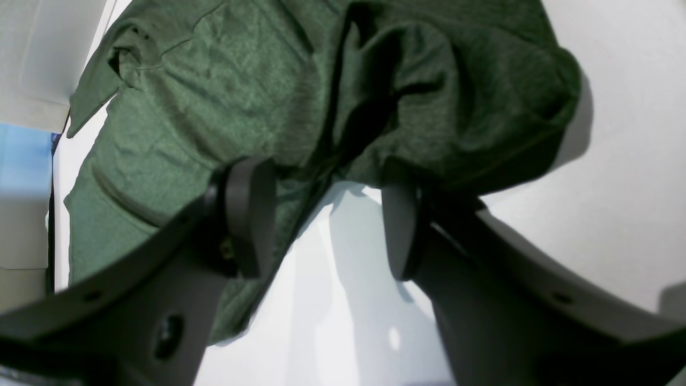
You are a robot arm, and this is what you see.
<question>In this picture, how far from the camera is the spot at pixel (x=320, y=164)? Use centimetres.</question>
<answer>11.8 cm</answer>
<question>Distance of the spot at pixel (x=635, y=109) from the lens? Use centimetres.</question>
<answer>9.1 cm</answer>
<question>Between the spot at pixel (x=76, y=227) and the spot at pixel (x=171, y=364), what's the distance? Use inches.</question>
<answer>21.6 in</answer>
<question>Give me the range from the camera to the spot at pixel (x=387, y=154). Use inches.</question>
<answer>4.2 in</answer>
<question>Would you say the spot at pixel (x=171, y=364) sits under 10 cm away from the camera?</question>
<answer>yes</answer>
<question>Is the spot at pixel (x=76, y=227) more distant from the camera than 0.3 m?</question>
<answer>yes</answer>
